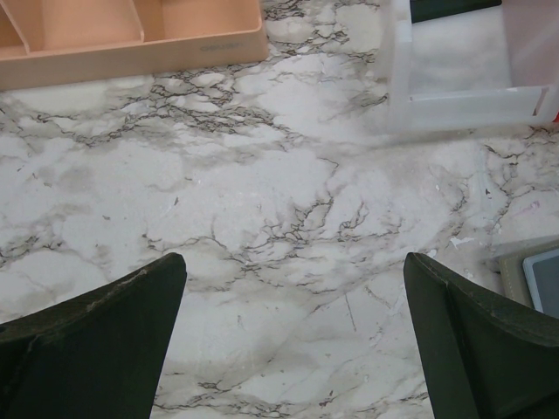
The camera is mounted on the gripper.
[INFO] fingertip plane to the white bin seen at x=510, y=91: 6 in
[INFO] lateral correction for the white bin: right by 6 in
